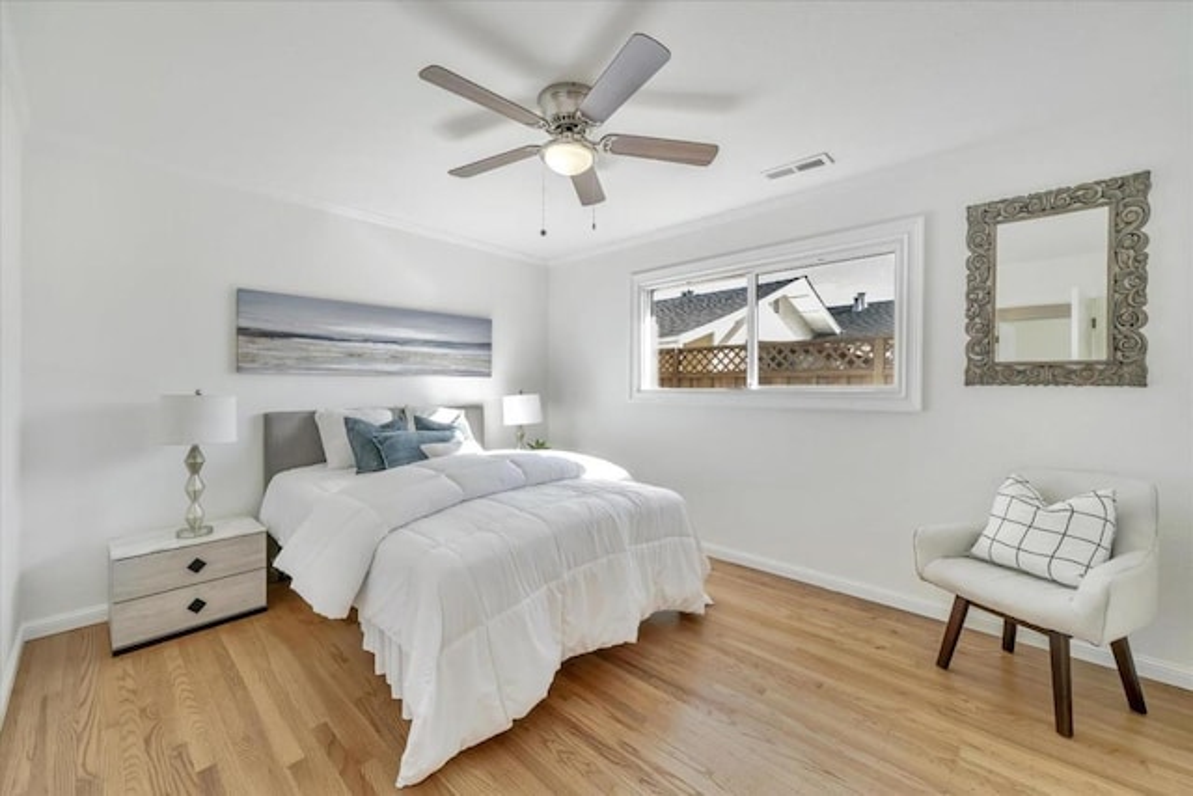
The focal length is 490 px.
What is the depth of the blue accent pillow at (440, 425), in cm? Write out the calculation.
Edges: (413, 417), (468, 427)
Physical span ≈ 40.3 cm
Span in the image = √((468 − 413)² + (427 − 417)²) = 56 px
Distance = focal length × physical span ÷ span in the image = 490 × 40.3 ÷ 56 = 352.6 cm
